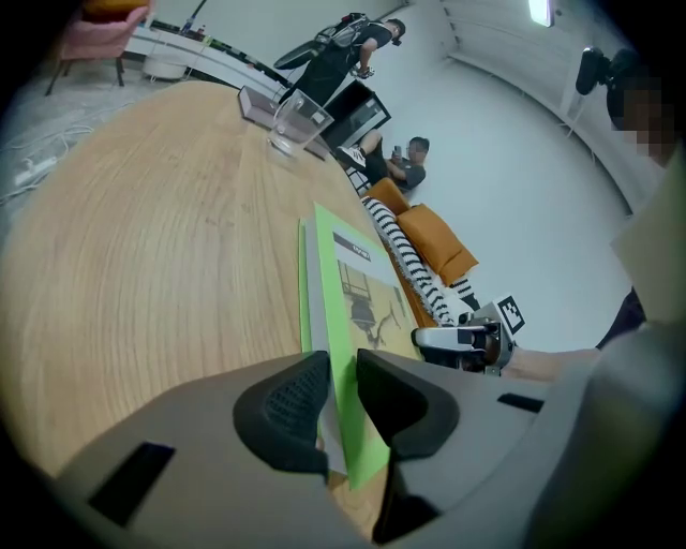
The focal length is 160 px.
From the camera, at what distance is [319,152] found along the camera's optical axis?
14.55 inches

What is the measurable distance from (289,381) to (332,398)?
48 millimetres

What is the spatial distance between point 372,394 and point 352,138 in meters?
2.523

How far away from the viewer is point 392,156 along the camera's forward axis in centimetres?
139.1

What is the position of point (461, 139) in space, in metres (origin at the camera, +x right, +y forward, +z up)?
(1.377, 1.295, 1.518)

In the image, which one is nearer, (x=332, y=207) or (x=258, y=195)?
(x=258, y=195)

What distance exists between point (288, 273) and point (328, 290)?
0.041 meters

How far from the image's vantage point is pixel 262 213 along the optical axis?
14.7 cm

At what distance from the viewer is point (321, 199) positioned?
10.24 inches

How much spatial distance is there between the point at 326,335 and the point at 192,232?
0.390 ft

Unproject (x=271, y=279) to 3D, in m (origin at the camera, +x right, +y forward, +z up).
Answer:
(-0.055, 0.123, -0.006)

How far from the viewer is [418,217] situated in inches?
47.67

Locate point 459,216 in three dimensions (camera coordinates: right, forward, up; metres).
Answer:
(1.184, 1.375, 0.562)

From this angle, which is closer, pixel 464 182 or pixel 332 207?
pixel 332 207

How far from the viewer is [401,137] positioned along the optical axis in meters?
1.761

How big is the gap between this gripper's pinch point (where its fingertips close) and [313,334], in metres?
0.030

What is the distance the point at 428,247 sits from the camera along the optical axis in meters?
1.131

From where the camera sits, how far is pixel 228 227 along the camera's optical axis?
0.112m

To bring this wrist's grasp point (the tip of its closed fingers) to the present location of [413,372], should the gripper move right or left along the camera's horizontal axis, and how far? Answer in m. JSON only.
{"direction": "right", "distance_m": 0.025}

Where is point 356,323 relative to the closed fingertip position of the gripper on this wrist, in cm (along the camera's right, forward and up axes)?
(0.4, 1.8, 1.1)

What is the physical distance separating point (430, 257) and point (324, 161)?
1.057 m

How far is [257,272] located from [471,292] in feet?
5.493

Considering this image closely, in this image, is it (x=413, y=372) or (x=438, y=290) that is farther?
(x=438, y=290)

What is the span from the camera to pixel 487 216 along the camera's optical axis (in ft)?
3.943

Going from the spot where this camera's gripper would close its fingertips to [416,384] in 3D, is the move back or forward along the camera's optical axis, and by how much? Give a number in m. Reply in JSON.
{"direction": "back", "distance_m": 0.054}

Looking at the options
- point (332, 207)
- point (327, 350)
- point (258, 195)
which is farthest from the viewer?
point (332, 207)

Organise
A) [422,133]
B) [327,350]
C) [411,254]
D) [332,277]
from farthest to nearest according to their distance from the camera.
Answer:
[422,133] → [411,254] → [332,277] → [327,350]
